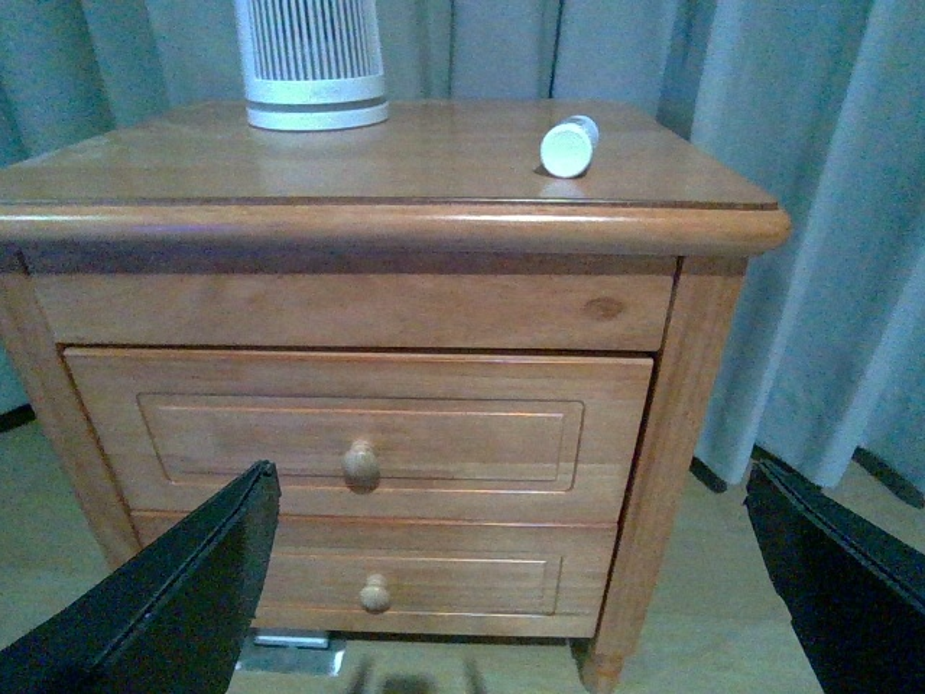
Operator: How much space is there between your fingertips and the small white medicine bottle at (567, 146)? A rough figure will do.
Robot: 28 cm
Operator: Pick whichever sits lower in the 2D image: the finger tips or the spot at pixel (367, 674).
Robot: the spot at pixel (367, 674)
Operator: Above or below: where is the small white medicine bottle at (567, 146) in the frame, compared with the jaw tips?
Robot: above
